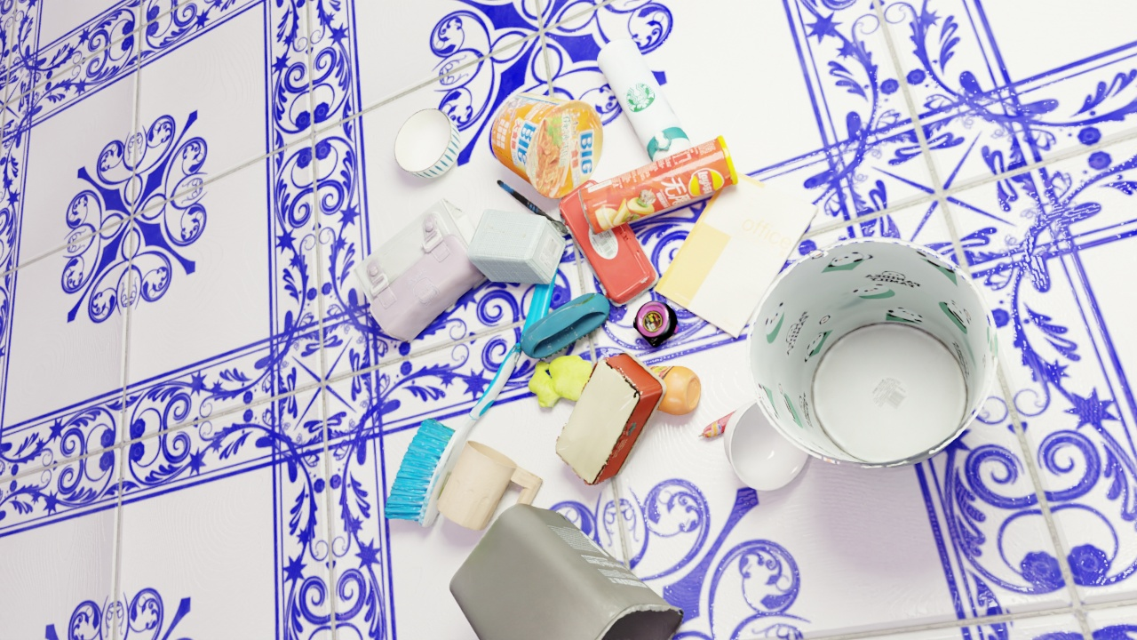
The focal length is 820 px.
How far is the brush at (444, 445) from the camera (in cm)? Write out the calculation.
Opposite edges: (518, 343), (420, 525)
Real size parallel to the image plane ~ 31.3 cm
Size in pixels = sqrt((518 - 420)**2 + (525 - 343)**2) = 207 px
Depth = focal length * real size / size in pixels = 820 * 31.3 / 207 = 124.0 cm
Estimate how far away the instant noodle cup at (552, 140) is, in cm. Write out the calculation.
Opposite edges: (489, 141), (602, 141)
Real size parallel to the image plane ~ 17.2 cm
Size in pixels = 602 - 489 = 113 px
Depth = focal length * real size / size in pixels = 820 * 17.2 / 113 = 124.8 cm
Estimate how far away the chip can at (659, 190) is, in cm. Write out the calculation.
Opposite edges: (585, 215), (731, 159)
Real size parallel to the image plane ~ 21.9 cm
Size in pixels = sqrt((731 - 585)**2 + (215 - 159)**2) = 156 px
Depth = focal length * real size / size in pixels = 820 * 21.9 / 156 = 115.1 cm
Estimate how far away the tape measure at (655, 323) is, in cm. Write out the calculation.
Opposite edges: (642, 304), (669, 338)
Real size parallel to the image plane ~ 6.0 cm
Size in pixels = sqrt((669 - 642)**2 + (338 - 304)**2) = 43 px
Depth = focal length * real size / size in pixels = 820 * 6.0 / 43 = 114.4 cm
